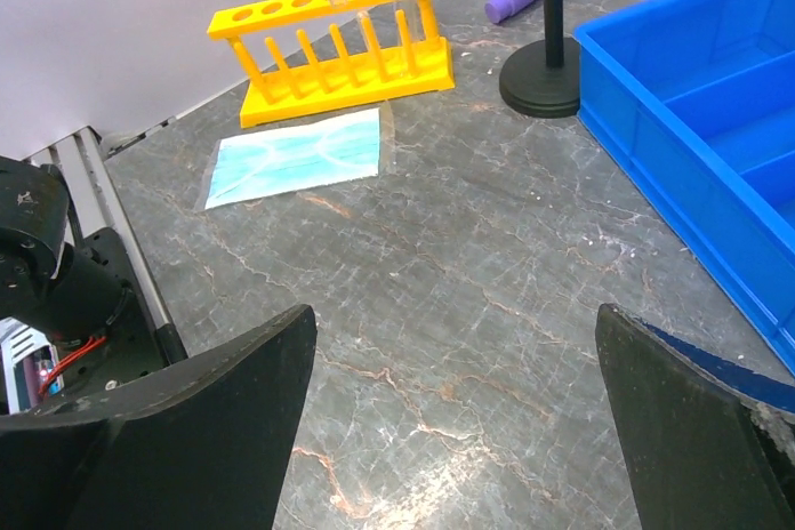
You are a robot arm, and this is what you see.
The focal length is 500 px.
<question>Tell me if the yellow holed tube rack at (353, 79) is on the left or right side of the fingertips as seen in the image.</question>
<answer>left</answer>
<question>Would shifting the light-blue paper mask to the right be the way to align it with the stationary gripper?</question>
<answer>yes</answer>
